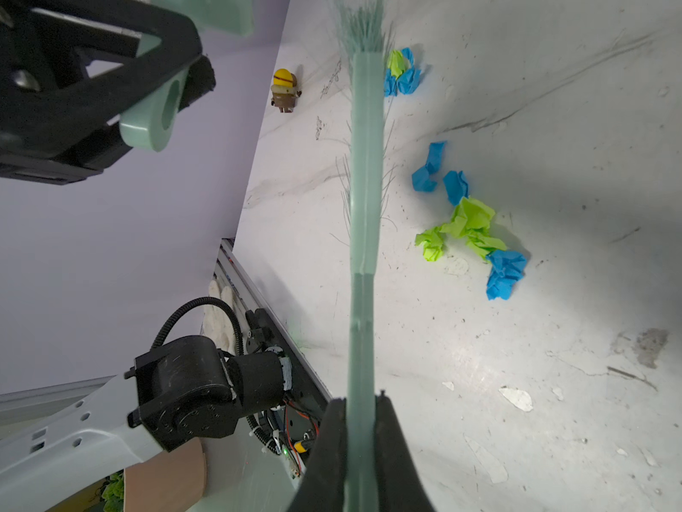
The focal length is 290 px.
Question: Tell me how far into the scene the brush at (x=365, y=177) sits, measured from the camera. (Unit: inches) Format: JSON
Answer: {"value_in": 3.5}

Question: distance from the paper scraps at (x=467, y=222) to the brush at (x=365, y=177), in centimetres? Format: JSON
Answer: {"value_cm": 11.9}

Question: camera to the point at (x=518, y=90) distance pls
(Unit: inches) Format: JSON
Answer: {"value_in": 7.1}

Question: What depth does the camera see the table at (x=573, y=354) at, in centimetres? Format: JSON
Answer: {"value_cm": 15.2}

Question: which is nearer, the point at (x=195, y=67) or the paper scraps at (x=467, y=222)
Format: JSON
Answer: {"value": "point at (x=195, y=67)"}

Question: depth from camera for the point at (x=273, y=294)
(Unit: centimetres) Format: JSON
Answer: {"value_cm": 41.5}

